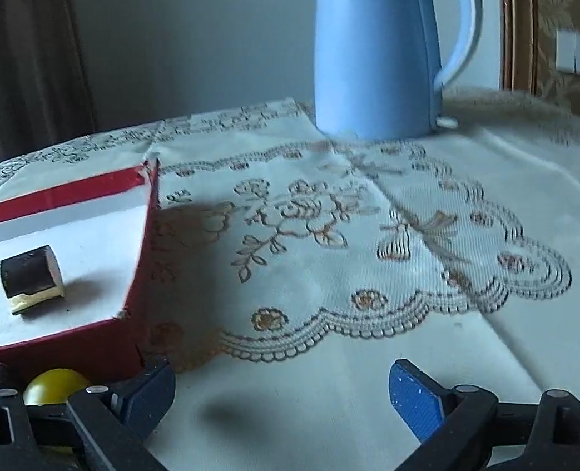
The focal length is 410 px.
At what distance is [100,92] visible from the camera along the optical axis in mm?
1213

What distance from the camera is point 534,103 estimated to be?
0.626m

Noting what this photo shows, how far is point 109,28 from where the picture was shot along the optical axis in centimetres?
110.2

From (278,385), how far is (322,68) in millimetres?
392

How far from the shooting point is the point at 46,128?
1.108 m

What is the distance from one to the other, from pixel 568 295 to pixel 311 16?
3.274ft

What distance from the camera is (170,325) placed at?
0.208 meters

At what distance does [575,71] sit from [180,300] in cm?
94.6

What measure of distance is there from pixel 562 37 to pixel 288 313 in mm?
905

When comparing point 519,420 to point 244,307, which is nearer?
point 519,420

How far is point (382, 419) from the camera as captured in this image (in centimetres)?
14.9

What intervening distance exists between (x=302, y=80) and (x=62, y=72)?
0.780 metres

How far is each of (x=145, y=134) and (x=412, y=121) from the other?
36.0 cm

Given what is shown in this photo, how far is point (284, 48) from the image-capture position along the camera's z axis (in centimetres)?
104.5

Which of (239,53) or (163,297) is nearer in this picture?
(163,297)

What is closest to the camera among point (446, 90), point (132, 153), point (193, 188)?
point (193, 188)

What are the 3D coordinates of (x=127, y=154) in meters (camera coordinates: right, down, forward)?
(-0.197, -0.100, 0.474)

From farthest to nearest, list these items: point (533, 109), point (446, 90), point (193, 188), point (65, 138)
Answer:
1. point (65, 138)
2. point (446, 90)
3. point (533, 109)
4. point (193, 188)

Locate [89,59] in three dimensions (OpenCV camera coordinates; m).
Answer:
(-0.645, -0.585, 1.164)

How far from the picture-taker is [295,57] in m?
1.052

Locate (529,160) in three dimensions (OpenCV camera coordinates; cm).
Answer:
(24.7, -8.2, 37.6)

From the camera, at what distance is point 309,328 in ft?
0.653

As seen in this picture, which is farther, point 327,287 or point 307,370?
point 327,287
